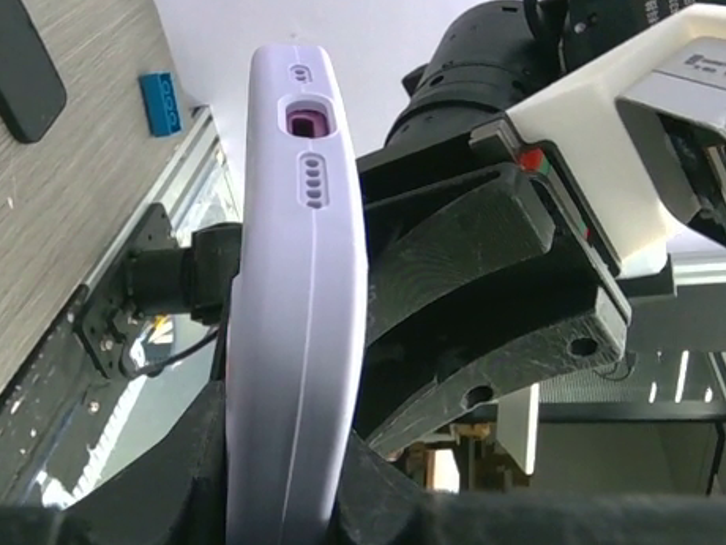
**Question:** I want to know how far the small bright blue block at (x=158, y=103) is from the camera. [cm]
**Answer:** 69.6 cm.

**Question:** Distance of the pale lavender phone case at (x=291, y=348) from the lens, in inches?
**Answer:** Approximately 2.7 in.

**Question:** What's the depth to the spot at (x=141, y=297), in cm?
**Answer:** Looks like 61.1 cm.

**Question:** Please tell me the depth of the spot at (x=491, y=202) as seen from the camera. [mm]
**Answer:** 168 mm or so.

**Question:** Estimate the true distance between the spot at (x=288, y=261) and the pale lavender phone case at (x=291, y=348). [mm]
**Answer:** About 9 mm, straight-line.

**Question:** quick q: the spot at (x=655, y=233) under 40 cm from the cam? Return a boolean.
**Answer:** true

